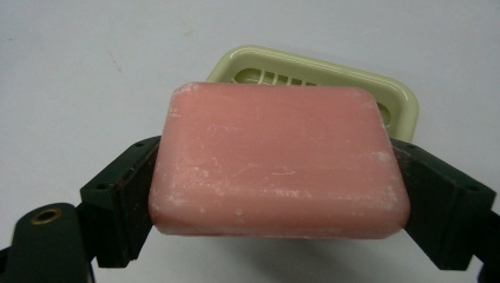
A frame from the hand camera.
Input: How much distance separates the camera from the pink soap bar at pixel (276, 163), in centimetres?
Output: Roughly 7.2cm.
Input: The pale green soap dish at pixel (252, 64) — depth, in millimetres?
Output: The depth is 178mm.
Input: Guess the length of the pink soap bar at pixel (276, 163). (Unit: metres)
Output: I make the pink soap bar at pixel (276, 163) about 0.069m.
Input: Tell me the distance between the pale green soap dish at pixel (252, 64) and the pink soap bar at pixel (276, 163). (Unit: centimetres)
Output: It's about 12.2cm.
